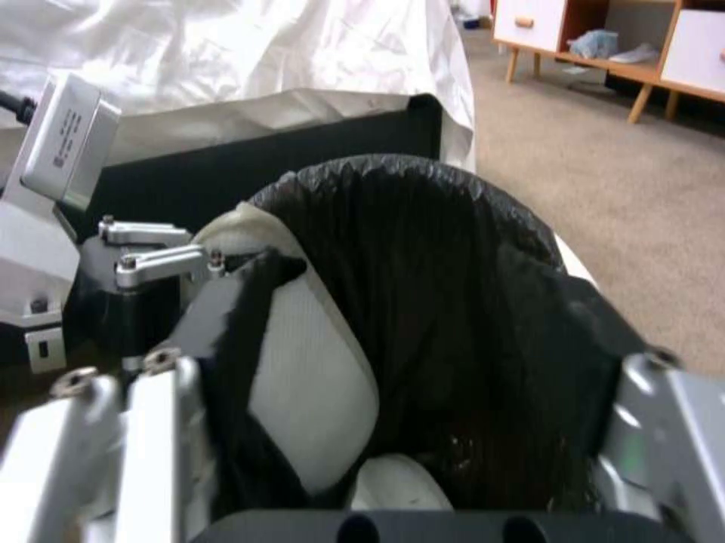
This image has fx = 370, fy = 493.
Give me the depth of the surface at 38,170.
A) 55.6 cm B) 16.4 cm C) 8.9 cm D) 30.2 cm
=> B
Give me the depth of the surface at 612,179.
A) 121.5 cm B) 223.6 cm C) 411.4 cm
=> A
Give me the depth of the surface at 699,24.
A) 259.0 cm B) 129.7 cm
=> B
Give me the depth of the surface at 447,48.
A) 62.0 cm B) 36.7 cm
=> A
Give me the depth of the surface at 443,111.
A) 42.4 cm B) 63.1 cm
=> B
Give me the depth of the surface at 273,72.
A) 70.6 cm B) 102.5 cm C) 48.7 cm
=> C
